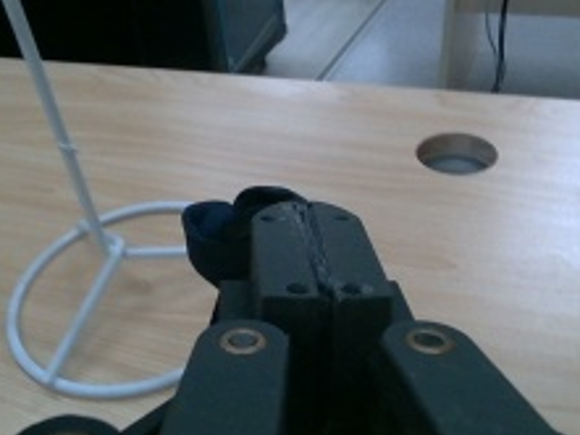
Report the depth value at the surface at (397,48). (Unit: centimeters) Seen from the camera, the surface at (397,48) lies at a depth of 210.8cm.
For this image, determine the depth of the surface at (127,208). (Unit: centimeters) The distance between the lens and the surface at (127,208) is 34.1cm.
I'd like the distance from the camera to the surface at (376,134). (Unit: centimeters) The range from the camera to the surface at (376,134) is 39.2cm.
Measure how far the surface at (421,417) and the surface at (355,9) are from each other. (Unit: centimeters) distance from the surface at (421,417) to the surface at (355,9) is roughly 257.3cm
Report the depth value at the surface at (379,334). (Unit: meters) Measured from the camera, the surface at (379,334) is 0.079m away.
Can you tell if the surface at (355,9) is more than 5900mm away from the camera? No.
